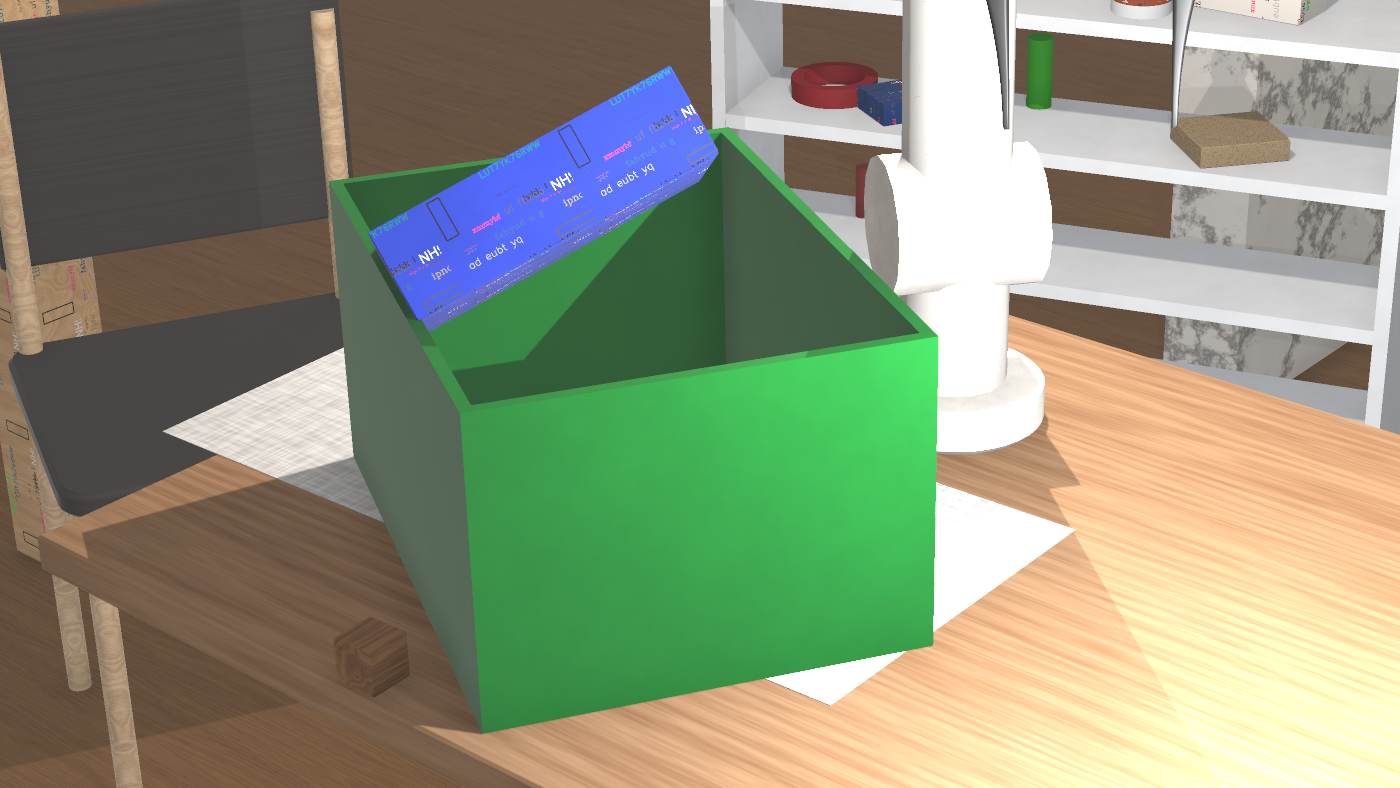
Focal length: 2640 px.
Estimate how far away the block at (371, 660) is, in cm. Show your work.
Physical size ≈ 5.2 cm
Edges: (368, 617), (375, 696)
Size in the image = √((375 − 368)² + (696 − 617)²) = 79 px
Depth = focal length × physical size ÷ size in the image = 2640 × 5.2 ÷ 79 = 173.8 cm
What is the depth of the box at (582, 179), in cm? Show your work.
Physical size ≈ 21.8 cm
Edges: (396, 283), (698, 115)
Size in the image = √((698 − 396)² + (283 − 115)²) = 346 px
Depth = focal length × physical size ÷ size in the image = 2640 × 21.8 ÷ 346 = 166.3 cm
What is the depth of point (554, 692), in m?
1.629
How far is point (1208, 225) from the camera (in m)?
3.774
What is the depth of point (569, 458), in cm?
156.4
